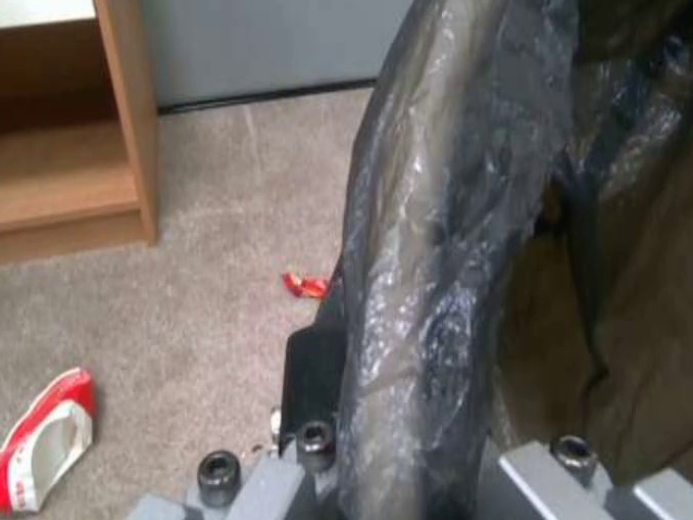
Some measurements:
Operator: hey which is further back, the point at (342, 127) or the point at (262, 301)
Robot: The point at (342, 127)
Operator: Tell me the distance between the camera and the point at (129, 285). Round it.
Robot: Around 0.75 m
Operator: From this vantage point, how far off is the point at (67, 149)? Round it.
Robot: Around 0.85 m
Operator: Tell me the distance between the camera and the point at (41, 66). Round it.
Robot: Around 0.94 m
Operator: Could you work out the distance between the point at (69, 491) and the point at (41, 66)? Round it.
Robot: Around 0.67 m
